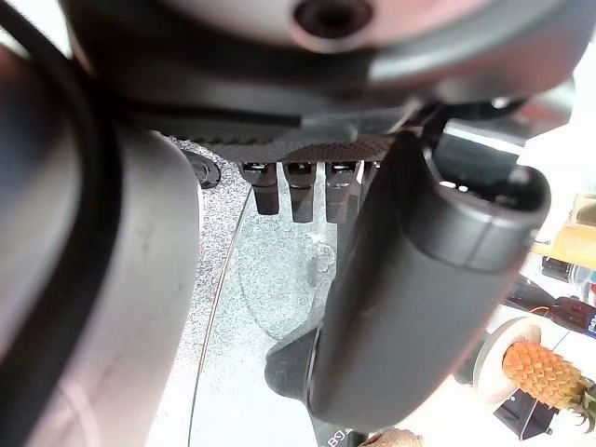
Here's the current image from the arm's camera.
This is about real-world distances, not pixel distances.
distance from the spot at (410, 324) to the spot at (576, 279) is roughly 0.71 m
Measured from the camera, the spot at (252, 272) is 0.77 m away.
Comparing the spot at (258, 119) and the spot at (576, 279), the smaller distance from the camera belongs to the spot at (258, 119).
